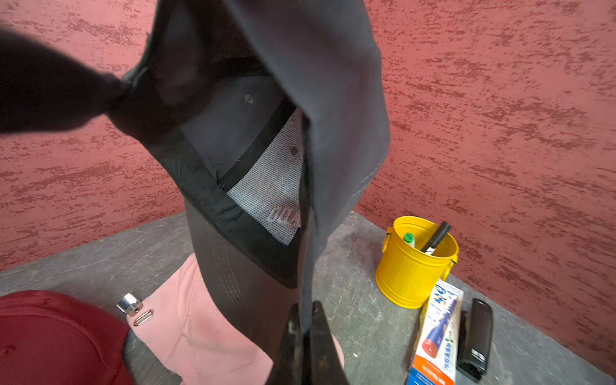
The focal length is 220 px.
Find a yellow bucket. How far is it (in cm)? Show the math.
Location: (409, 271)
Edge pixels: (387, 297), (436, 225)
Span in pixels = √((436 - 387)² + (297 - 225)²) = 87 px
Real span ≈ 14.6 cm
Distance from the camera = focal length × real span / span in pixels = 220 × 14.6 / 87 = 36.9 cm
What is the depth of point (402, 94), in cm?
48.2
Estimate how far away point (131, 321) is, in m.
0.292
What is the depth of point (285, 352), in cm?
6.7
